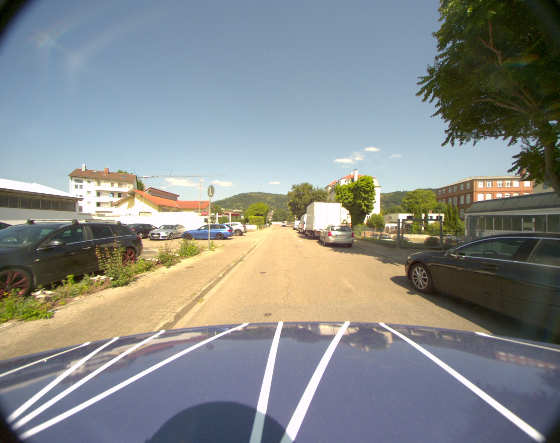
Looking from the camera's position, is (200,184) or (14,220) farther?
(200,184)

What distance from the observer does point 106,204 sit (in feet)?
174

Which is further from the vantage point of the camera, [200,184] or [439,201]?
[439,201]

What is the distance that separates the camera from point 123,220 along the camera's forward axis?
22.3m

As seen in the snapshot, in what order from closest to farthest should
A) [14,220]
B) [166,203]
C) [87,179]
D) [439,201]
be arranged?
[14,220]
[166,203]
[87,179]
[439,201]

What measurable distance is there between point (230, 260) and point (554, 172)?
39.3ft

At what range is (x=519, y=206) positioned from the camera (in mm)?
25908

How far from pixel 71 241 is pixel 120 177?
2544 inches

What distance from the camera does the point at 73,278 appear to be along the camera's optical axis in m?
4.58

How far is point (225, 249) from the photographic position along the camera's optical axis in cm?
1180

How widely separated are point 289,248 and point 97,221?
65.1ft

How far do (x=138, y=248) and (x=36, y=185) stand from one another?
20.9 m

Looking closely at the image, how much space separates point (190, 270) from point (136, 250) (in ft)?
6.85

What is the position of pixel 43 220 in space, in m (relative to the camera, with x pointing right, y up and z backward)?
(-18.38, 0.28, -15.24)

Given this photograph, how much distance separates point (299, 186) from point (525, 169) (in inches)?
2254

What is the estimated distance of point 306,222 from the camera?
20.5 metres

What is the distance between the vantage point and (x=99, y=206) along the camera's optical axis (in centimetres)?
5208

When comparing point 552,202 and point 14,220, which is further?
point 14,220

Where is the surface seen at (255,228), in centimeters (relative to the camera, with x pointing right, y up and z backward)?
(-483, -80, -3663)

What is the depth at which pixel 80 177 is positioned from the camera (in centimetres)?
5045

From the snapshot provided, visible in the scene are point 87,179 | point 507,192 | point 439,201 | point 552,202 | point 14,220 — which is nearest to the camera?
point 552,202

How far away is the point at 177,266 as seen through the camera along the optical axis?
6.74 metres

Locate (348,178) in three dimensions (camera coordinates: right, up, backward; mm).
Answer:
(23006, 15325, -66755)
